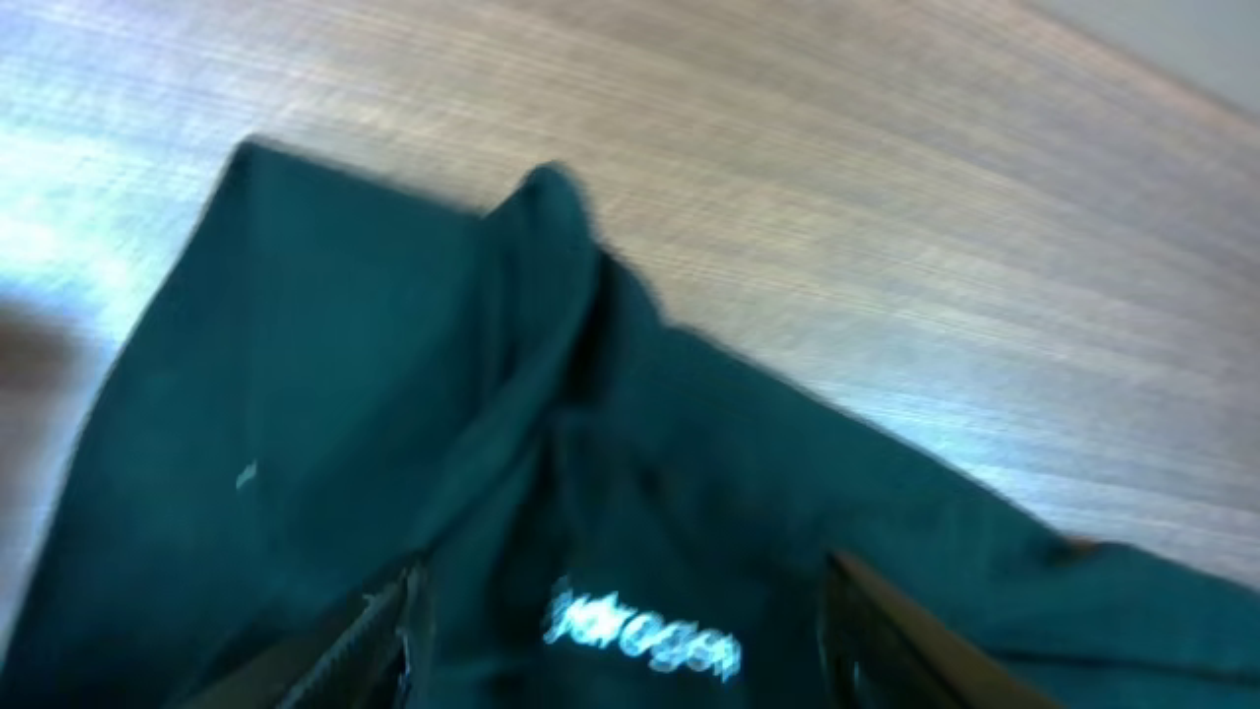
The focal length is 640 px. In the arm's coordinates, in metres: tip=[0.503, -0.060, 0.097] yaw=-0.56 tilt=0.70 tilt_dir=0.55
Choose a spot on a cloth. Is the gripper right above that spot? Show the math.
Cloth: pixel (408, 385)
Spot straight below the gripper: (505, 521)
Offset right in the picture: about -0.029 m
Offset up in the picture: about 0.039 m
Picture right, in the arm's axes = (cos(yaw), sin(yaw)) = (cos(-0.56), sin(-0.56)) = (0.847, -0.531)
Picture up, in the arm's axes = (-sin(yaw), cos(yaw)) = (0.531, 0.847)
Move = offset right * picture right + offset up * picture up = -0.029 * (0.847, -0.531) + 0.039 * (0.531, 0.847) = (-0.004, 0.048) m
Target = tip + move = (0.503, -0.060) + (-0.004, 0.048) = (0.499, -0.012) m
Distance to move = sqrt((-0.004)^2 + 0.048^2) = 0.048 m
Lined up (within 0.02 m)? 0.048 >= 0.02, so no
